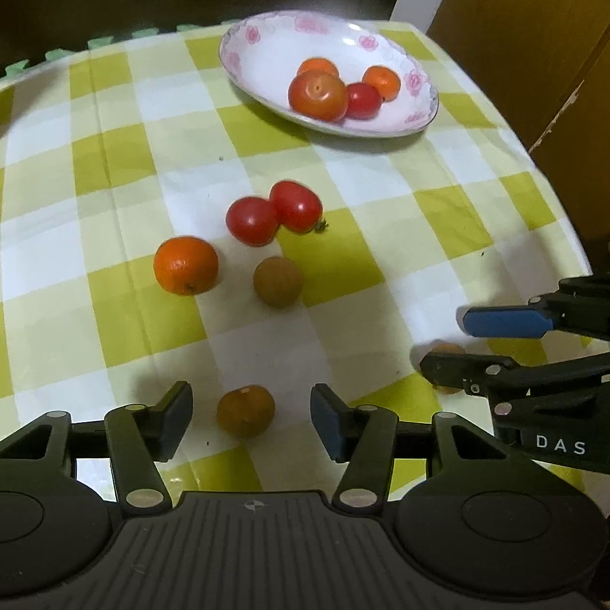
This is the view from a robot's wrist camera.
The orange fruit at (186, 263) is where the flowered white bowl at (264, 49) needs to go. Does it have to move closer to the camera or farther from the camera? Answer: Closer.
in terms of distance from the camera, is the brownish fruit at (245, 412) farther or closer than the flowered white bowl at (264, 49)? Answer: Closer.
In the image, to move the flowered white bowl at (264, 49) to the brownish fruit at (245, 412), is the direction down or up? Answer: Down.
